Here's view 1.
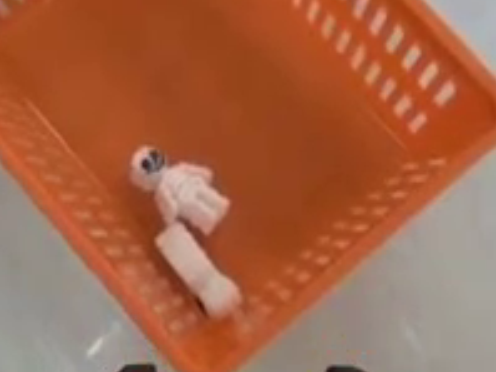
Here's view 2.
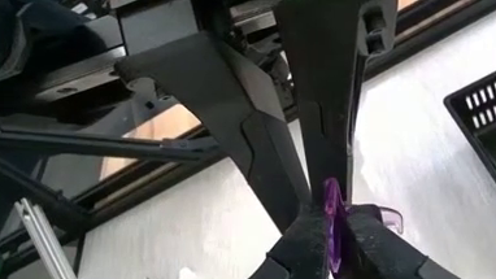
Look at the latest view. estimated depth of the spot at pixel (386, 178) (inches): 16.6
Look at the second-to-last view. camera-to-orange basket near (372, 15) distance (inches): 9.7
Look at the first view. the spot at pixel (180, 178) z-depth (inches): 10.3
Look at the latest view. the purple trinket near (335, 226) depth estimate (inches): 3.7
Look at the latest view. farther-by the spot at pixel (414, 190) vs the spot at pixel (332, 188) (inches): 11.2
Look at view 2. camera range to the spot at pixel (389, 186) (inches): 16.3
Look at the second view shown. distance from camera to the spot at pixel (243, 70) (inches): 4.9
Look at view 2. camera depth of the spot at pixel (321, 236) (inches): 3.3
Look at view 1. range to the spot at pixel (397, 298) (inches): 10.6
